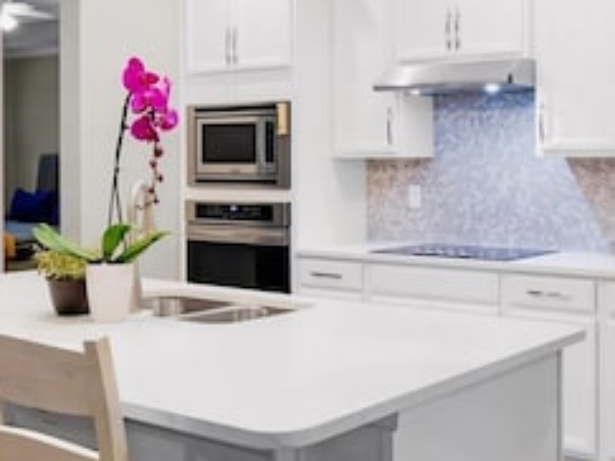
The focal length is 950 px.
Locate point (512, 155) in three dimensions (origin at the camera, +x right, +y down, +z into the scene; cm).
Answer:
(99, -36, 444)

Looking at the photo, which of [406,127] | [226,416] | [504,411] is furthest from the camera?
[406,127]

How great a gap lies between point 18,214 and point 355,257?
22.2ft

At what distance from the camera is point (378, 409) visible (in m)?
1.61

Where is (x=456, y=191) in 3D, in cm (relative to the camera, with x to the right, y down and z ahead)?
(75, -20, 466)

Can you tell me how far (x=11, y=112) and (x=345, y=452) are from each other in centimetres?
1091

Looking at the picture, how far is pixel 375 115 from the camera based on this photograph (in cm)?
463

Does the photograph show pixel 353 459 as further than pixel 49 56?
No

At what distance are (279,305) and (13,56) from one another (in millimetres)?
9886

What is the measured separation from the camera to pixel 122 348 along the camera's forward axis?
2.17m

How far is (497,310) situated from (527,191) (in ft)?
2.64

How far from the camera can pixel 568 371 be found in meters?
3.70

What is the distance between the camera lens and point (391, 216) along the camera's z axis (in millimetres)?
4951

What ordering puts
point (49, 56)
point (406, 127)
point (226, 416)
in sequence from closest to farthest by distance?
point (226, 416), point (406, 127), point (49, 56)

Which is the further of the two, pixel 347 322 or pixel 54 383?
pixel 347 322

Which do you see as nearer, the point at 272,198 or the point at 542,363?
the point at 542,363

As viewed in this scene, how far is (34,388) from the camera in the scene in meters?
1.69

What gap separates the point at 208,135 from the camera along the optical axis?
4.88 meters

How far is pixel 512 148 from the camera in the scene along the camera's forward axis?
4441 mm

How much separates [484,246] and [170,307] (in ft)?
6.55

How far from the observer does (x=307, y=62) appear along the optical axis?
4.59 metres

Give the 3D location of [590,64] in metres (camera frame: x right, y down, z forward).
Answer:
(1.19, -0.70, 3.83)

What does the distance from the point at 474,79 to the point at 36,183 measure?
8.48 meters
